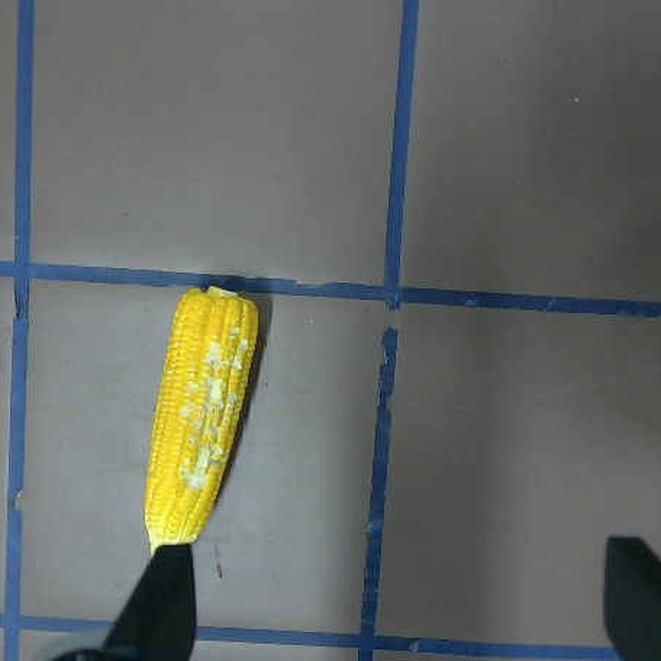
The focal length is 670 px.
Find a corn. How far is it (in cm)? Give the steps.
Location: (213, 334)
Edges: (155, 413), (235, 429)
Span in pixels = √((235 − 155)² + (429 − 413)²) = 82 px
Actual span ≈ 4.8 cm
Depth = focal length × actual span / span in pixels = 670 × 4.8 / 82 = 39.2 cm
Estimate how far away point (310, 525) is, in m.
0.449
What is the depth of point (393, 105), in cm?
42.5
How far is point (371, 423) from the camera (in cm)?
44.3
